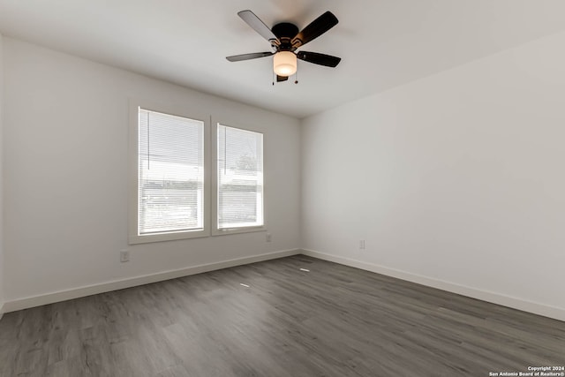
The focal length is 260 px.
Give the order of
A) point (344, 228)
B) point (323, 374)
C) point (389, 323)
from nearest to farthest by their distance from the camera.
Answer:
point (323, 374)
point (389, 323)
point (344, 228)

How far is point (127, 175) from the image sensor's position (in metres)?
3.30

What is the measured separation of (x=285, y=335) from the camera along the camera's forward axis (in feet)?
7.08

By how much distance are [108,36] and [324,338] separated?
11.4 feet

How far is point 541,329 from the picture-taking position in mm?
2266

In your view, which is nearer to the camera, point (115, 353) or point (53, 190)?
point (115, 353)

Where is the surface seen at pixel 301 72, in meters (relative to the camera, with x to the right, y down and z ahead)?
(0.24, -1.47, 3.32)

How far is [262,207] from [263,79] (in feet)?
7.18

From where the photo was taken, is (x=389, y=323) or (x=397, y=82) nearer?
(x=389, y=323)

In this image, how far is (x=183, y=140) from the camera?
3.81m

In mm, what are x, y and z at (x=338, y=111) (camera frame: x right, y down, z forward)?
(994, -1362, 4625)

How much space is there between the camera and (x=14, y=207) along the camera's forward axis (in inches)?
104

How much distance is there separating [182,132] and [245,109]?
1220 mm

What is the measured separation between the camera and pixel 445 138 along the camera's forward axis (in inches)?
129

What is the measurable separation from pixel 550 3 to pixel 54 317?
5.15 metres

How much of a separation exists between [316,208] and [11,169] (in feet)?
13.7

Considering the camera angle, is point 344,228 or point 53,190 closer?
point 53,190

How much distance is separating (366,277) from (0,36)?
16.4 ft

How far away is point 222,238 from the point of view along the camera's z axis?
4.16 meters

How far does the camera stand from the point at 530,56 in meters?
2.67

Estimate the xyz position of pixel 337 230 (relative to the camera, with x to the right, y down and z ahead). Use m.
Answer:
(0.97, 0.75, 4.59)

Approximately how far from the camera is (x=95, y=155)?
122 inches

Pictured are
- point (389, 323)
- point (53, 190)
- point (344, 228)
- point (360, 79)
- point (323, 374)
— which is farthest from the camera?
point (344, 228)
